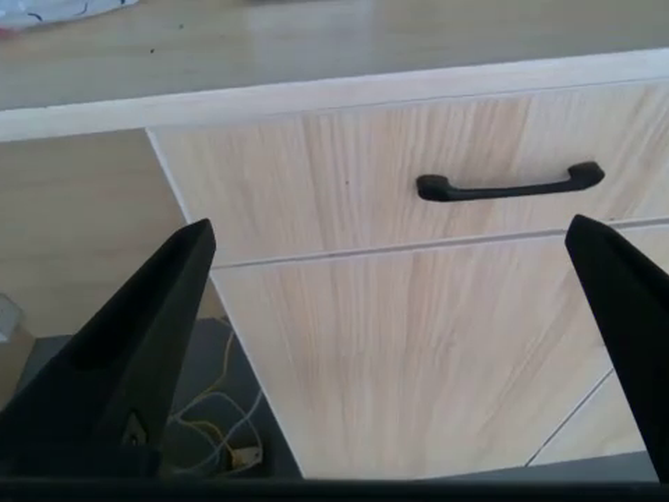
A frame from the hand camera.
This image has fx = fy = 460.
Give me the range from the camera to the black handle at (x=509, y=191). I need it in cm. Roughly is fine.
31
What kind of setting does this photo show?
It shows an indoor spot with a light wood-grain desk or counter that has cabinets built in below it.
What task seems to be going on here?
The gripper seems to be approaching a closed drawer, perhaps to pull it open.
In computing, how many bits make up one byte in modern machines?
Eight bits
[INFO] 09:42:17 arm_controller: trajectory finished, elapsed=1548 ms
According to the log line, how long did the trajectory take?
The trajectory took 1548 ms.
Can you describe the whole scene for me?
Two dark gripper fingers frame a pale wood-grain cabinet with a closed drawer and a black pull on its front. Above it is a wooden top with part of a white item with blue markings at the upper left corner. Some loose cables lie on the dark floor at the lower left.
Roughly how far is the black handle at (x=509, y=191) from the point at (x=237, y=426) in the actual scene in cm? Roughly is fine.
101
